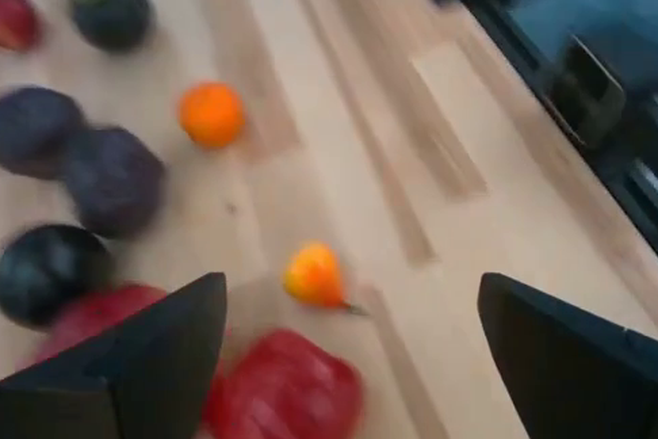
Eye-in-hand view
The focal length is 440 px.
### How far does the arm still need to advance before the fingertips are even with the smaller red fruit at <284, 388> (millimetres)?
36 mm.

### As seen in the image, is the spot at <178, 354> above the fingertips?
No.

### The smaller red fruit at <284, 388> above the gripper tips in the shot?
No.

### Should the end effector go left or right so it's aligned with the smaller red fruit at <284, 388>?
Left.

